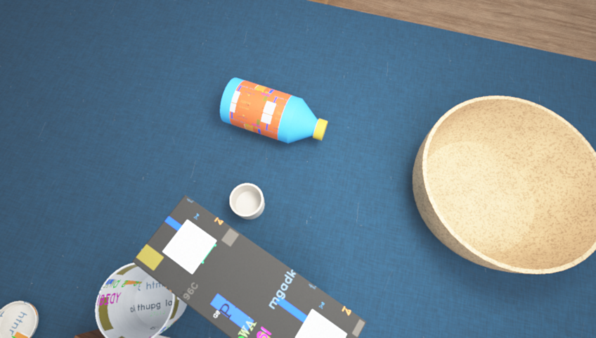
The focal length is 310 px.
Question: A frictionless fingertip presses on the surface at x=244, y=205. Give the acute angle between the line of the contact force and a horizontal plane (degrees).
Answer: 90

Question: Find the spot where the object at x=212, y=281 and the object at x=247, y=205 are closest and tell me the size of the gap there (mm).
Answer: 22

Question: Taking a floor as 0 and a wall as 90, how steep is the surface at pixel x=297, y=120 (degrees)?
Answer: 41

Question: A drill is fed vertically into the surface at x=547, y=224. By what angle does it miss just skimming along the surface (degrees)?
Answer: 25

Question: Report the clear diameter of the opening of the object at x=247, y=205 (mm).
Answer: 42

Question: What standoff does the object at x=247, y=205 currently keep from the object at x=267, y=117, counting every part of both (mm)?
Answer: 78

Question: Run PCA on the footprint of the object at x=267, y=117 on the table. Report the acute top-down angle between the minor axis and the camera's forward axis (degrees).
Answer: 20

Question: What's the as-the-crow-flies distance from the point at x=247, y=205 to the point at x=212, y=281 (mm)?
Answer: 255

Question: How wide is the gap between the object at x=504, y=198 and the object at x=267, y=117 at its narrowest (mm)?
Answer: 132

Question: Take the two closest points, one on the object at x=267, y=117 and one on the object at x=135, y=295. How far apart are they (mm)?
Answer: 217

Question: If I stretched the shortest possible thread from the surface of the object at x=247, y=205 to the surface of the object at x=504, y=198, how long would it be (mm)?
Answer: 204

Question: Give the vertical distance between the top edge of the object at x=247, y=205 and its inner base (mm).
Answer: 30

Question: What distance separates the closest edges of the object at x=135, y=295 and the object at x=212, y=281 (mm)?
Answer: 17

